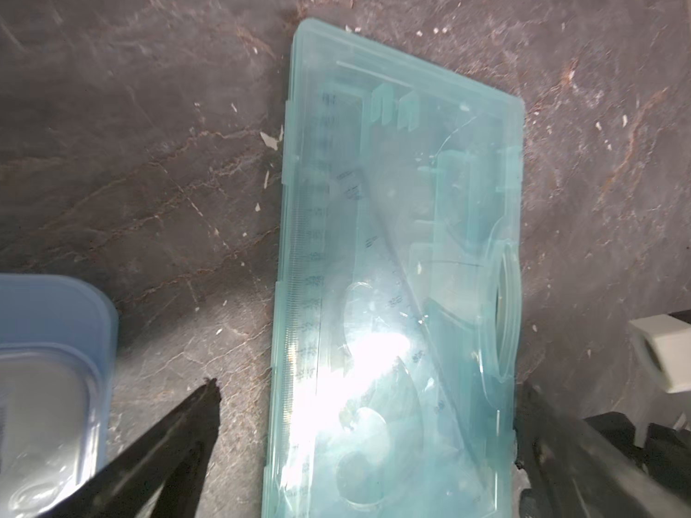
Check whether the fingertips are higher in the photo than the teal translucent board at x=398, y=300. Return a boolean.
false

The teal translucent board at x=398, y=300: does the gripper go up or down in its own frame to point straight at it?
down

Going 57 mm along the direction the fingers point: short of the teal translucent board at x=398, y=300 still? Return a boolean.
true

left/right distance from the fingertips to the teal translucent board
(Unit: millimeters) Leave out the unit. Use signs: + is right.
17

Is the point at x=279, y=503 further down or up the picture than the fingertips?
down

